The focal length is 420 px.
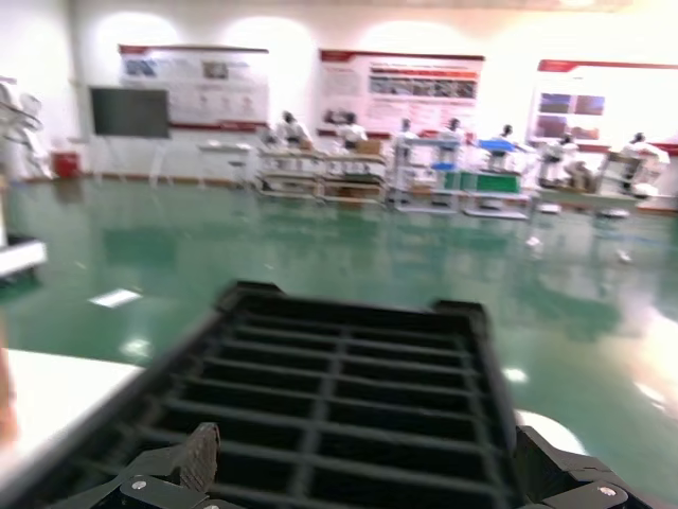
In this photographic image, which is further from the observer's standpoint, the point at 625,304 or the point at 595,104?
the point at 595,104

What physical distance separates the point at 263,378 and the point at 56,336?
2244mm

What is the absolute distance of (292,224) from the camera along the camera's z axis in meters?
5.173

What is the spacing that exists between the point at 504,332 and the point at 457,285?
0.768m

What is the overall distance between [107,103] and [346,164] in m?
4.056

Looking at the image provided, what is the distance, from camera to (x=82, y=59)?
6.655 m

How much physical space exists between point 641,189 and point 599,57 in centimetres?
313.3

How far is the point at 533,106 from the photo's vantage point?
21.050 feet

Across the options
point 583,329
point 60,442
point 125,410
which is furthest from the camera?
point 583,329

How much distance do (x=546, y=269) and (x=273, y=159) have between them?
4270 millimetres

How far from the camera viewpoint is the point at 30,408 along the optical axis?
538 mm

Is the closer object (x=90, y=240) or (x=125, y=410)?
(x=125, y=410)

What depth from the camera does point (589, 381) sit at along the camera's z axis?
83.47 inches

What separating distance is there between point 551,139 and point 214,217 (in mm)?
5239

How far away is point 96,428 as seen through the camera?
307 millimetres

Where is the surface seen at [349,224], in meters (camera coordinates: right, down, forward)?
(0.100, -0.422, 5.337)

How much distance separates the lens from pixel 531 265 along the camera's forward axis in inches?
160.83

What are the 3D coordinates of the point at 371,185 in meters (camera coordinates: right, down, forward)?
(0.458, -1.098, 6.337)

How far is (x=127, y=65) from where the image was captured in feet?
21.854

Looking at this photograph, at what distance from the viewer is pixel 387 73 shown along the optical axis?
6.479 metres

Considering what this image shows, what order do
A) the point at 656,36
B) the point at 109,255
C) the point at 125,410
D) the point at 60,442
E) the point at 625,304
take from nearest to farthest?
the point at 60,442, the point at 125,410, the point at 625,304, the point at 109,255, the point at 656,36

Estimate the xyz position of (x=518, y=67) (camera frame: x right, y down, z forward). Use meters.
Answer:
(2.721, -2.913, 6.316)

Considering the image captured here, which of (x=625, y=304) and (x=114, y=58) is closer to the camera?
(x=625, y=304)
